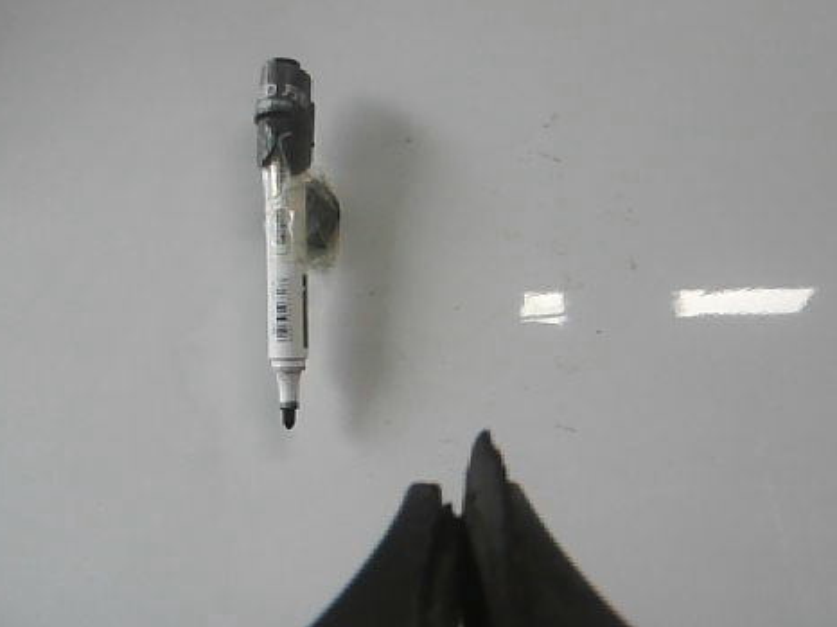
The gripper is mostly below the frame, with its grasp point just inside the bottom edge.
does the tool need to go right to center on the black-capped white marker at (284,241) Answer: No
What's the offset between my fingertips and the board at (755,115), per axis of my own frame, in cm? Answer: 11.9 centimeters right; 3.4 centimeters up; 26.7 centimeters forward
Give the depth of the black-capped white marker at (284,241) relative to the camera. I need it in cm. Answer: 33.2 centimeters
